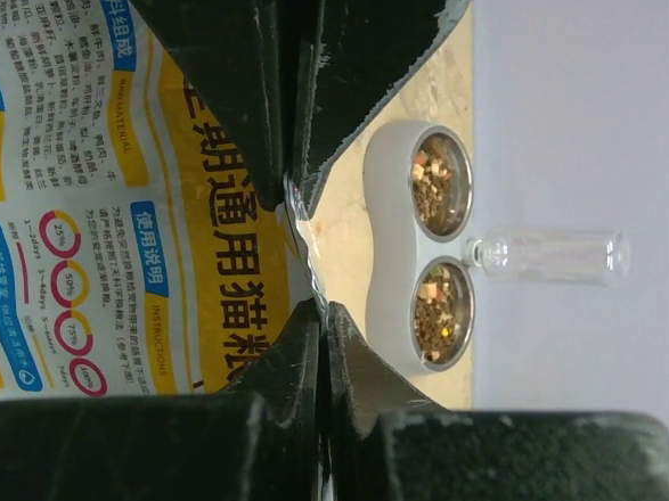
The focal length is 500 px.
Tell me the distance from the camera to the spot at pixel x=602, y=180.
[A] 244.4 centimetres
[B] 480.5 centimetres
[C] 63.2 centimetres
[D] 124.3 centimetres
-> [C]
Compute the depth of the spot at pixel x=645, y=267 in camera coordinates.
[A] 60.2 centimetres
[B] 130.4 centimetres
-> [A]
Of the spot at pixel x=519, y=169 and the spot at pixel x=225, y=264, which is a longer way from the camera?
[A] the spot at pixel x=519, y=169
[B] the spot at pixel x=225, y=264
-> [A]
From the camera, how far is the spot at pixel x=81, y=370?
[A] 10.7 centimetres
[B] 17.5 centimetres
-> [B]
